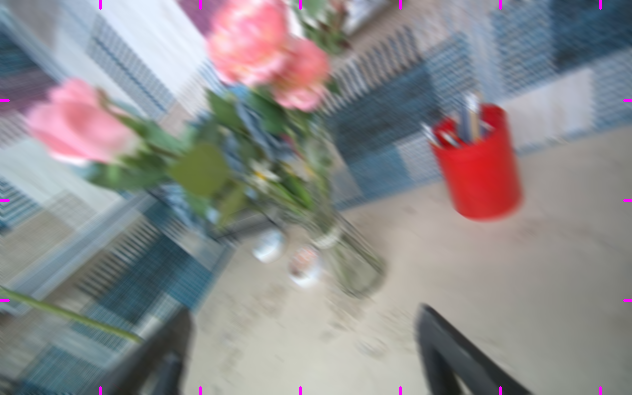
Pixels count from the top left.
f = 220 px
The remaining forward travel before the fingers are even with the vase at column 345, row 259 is 24.0 cm.
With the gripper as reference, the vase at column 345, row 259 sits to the right.
